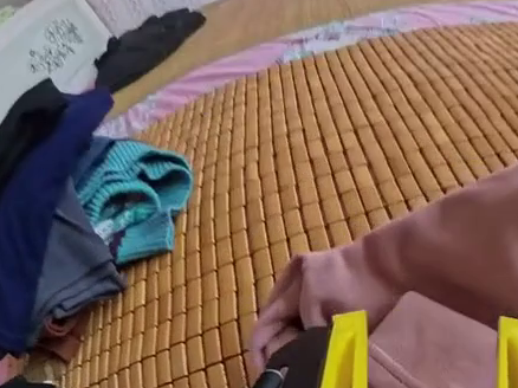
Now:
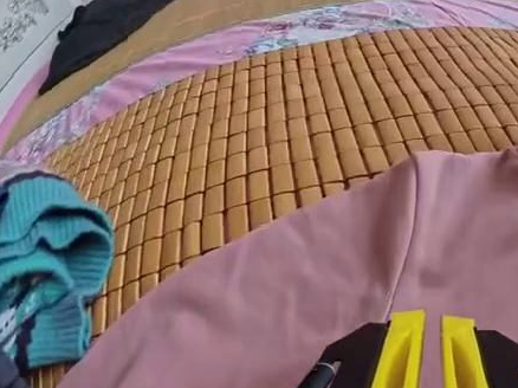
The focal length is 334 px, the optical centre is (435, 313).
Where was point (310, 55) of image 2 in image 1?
[324, 60]
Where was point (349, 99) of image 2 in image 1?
[355, 86]
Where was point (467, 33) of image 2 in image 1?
[442, 31]
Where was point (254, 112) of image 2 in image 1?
[289, 103]
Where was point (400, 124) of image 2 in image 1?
[391, 97]
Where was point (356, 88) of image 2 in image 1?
[360, 78]
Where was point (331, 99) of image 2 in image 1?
[343, 87]
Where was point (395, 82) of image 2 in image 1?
[387, 71]
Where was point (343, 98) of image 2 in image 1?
[351, 85]
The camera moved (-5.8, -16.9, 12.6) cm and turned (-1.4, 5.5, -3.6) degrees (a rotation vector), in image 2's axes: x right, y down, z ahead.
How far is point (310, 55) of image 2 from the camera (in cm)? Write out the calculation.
Same point in image 1: (324, 60)
Lens distortion: too large to triangulate
Depth by eye ≈ 42.7 cm
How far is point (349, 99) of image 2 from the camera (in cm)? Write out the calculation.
Same point in image 1: (355, 86)
Lens distortion: too large to triangulate
Depth by eye ≈ 38.5 cm
